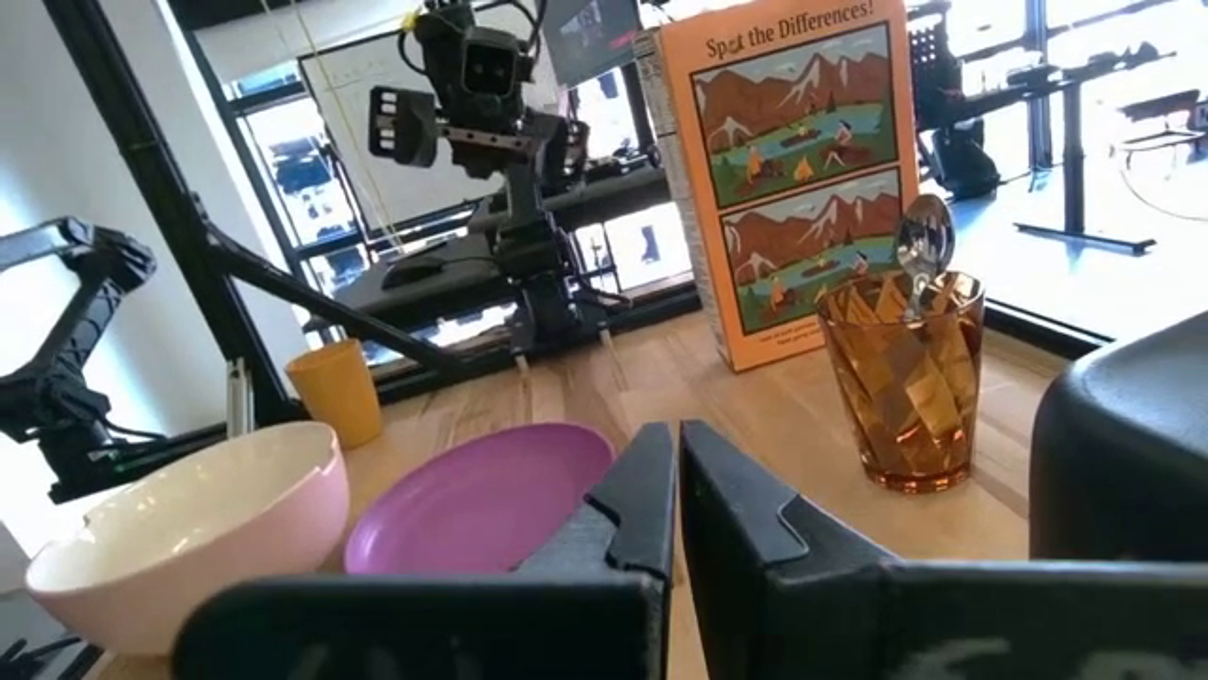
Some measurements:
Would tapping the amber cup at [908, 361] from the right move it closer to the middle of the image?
Yes.

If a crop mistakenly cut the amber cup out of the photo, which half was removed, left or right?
Right.

